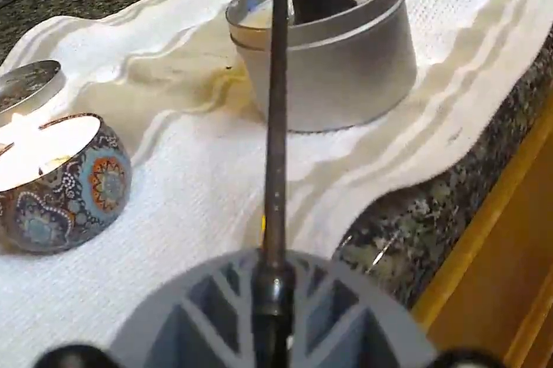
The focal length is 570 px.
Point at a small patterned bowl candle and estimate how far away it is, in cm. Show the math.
Position in the image: (53, 190)
Edges: (0, 231), (119, 138)
Size in the image = √((119 - 0)² + (231 - 138)²) = 151 px
Actual size ≈ 5.8 cm
Depth = focal length · actual size / size in the image = 570 · 5.8 / 151 = 21.9 cm
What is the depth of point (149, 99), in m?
0.324
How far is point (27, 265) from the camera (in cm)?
22.4
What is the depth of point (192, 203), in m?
0.230
